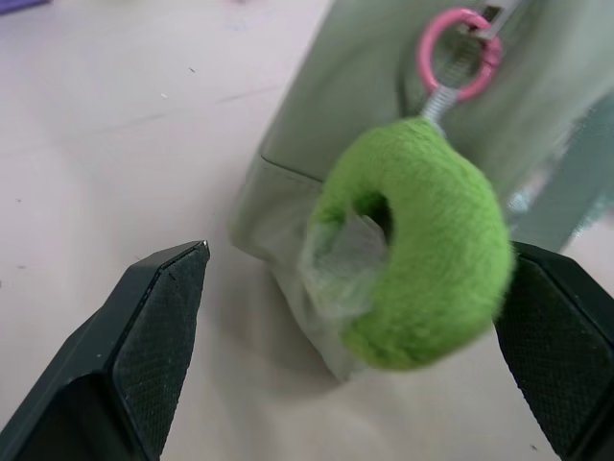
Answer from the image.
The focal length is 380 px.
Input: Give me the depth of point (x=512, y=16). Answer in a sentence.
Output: Seen from the camera, point (x=512, y=16) lies at a depth of 9.5 centimeters.
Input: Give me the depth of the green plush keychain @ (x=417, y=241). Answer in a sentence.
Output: Seen from the camera, the green plush keychain @ (x=417, y=241) lies at a depth of 7.3 centimeters.
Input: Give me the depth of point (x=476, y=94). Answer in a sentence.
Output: Seen from the camera, point (x=476, y=94) lies at a depth of 9.9 centimeters.
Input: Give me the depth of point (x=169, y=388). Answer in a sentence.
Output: Seen from the camera, point (x=169, y=388) lies at a depth of 7.3 centimeters.
